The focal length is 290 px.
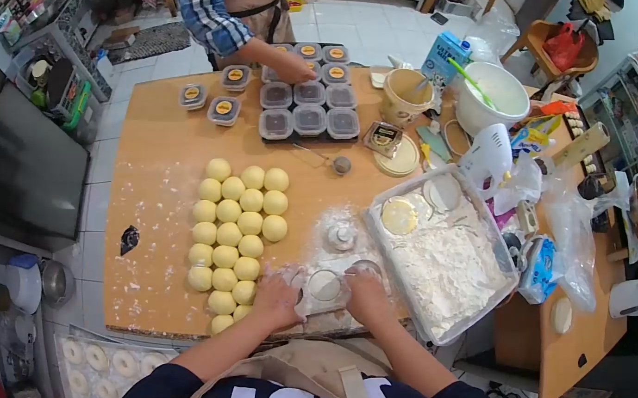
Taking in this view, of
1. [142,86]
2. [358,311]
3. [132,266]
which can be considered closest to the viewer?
[358,311]

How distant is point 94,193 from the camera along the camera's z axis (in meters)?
1.33

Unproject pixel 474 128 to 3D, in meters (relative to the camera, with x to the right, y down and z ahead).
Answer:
(0.409, -0.181, 0.651)

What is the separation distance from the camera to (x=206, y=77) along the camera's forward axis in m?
0.73

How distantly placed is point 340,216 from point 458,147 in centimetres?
39.5

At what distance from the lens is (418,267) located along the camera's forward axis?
59.3cm

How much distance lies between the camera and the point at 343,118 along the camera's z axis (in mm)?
676

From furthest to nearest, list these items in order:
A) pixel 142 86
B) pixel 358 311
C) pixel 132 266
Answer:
pixel 142 86 → pixel 132 266 → pixel 358 311

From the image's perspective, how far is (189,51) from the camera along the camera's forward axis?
166.5cm

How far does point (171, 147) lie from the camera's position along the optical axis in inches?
25.86

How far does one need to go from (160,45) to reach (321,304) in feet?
6.80

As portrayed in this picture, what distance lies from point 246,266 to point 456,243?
1.606ft

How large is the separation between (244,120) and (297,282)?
429 millimetres

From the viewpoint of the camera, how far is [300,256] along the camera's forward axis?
61.3cm

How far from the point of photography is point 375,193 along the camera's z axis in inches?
26.56

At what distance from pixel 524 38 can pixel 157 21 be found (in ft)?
9.97

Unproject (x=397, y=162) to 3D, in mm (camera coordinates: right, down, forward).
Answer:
(195, -89, 689)

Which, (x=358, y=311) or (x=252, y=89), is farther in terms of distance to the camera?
(x=252, y=89)

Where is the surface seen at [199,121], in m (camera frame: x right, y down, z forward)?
(-0.312, -0.201, 0.683)

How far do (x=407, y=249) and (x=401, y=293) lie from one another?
10.1 cm

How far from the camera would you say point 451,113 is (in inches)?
30.71

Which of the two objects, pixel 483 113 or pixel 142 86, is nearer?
pixel 483 113

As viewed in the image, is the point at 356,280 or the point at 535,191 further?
the point at 535,191
